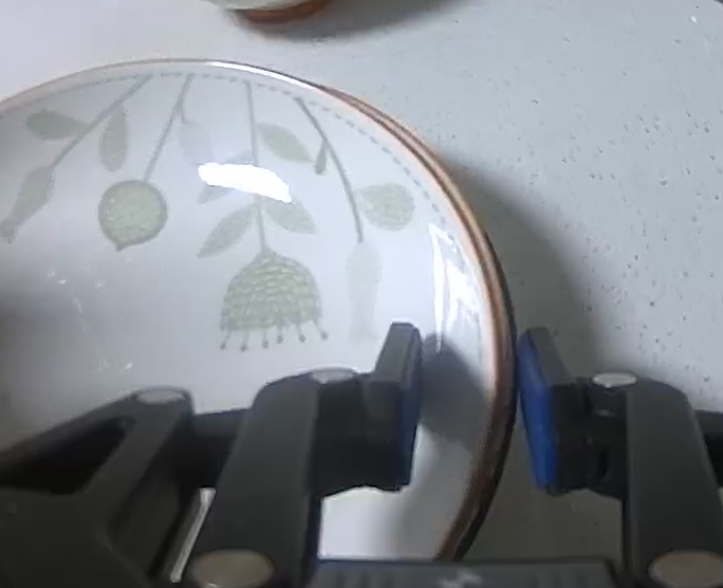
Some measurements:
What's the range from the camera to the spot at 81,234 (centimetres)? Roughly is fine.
about 21 cm
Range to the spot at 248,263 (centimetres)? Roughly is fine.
about 21 cm
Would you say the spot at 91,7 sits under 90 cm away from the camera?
yes
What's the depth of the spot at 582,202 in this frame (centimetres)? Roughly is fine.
about 23 cm
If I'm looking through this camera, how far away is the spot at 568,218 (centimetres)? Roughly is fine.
about 23 cm
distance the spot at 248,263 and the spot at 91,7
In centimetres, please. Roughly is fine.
about 22 cm
